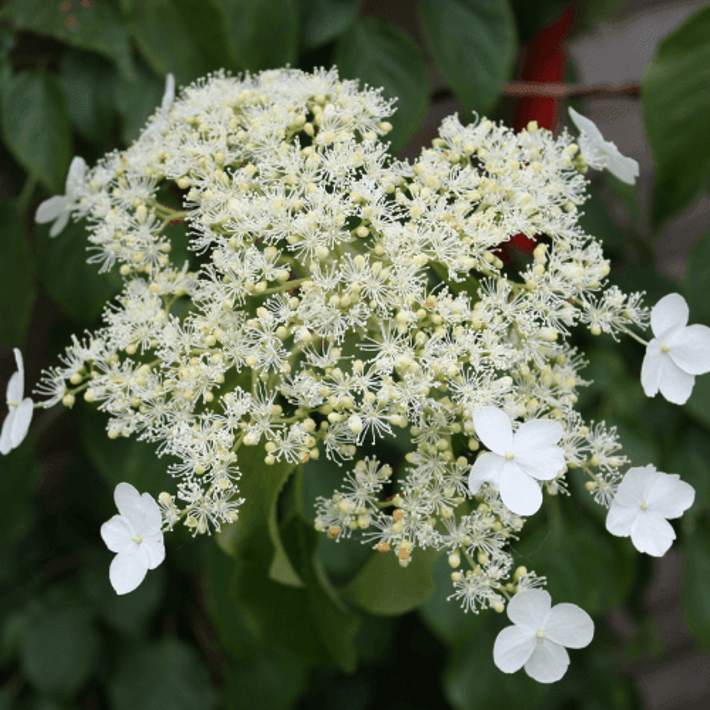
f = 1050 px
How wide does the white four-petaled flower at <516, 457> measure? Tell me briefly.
About 0.030 meters across.
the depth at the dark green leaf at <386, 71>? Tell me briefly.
About 0.427 meters from the camera.
